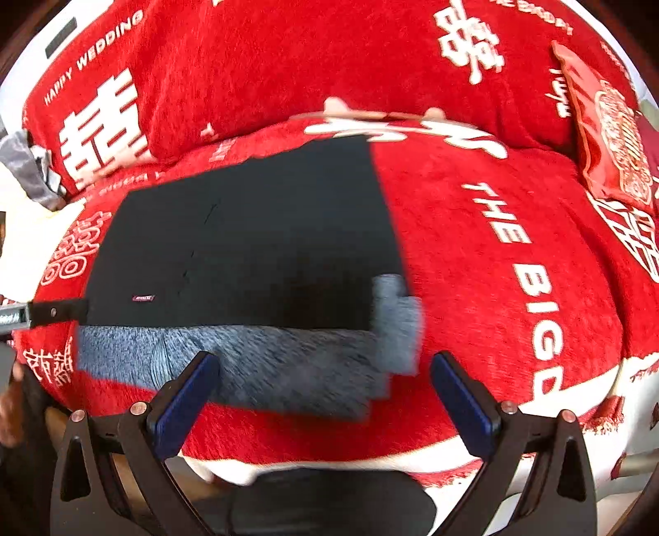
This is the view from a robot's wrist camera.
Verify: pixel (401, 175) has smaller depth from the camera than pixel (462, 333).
No.
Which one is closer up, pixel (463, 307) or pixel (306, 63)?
pixel (463, 307)
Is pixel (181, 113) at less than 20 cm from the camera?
No.
